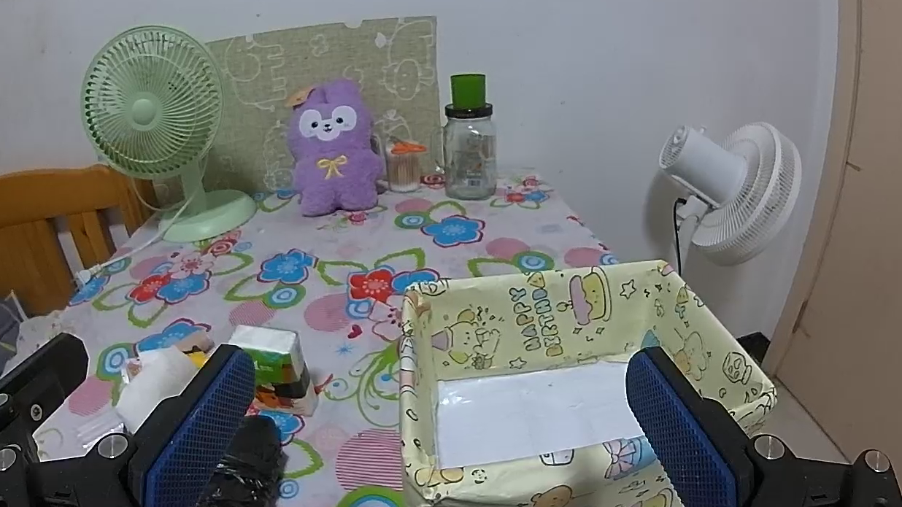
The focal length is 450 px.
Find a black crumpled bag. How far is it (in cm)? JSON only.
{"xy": [241, 485], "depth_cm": 22.4}
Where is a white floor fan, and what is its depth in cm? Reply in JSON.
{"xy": [732, 190], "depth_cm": 70.0}
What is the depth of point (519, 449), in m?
0.275
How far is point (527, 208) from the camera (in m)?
0.663
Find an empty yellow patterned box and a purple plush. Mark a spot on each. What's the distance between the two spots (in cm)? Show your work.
Empty yellow patterned box: at (579, 306), depth ≈ 31.5 cm
Purple plush: at (336, 149), depth ≈ 66.4 cm
Gap in the image plane ≈ 31.1 cm
Depth gap = 66.4 − 31.5 = 34.9 cm
Total distance = √(gap in the image plane² + depth gap²) = √(31.1² + 34.9²) = 46.7 cm
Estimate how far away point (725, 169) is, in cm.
69.5
